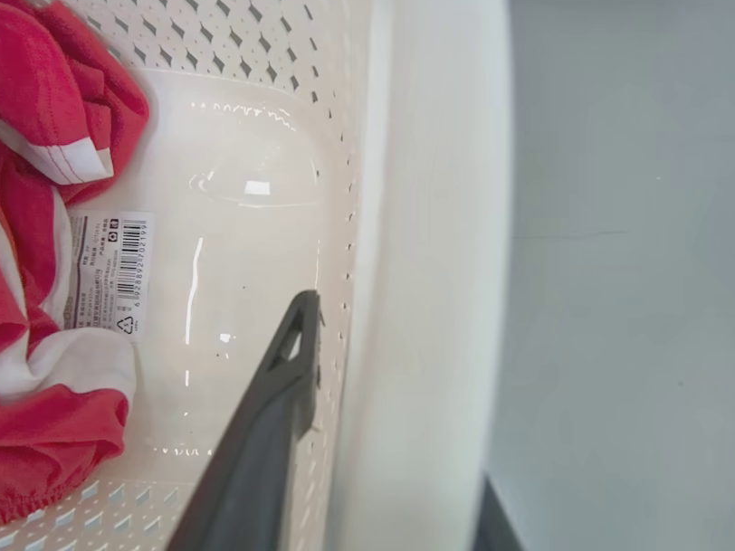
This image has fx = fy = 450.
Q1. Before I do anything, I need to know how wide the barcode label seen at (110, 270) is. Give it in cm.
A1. about 2.8 cm

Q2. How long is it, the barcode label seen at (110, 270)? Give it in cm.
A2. about 4.8 cm

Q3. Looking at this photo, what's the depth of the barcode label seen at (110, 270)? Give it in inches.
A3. about 7.3 in

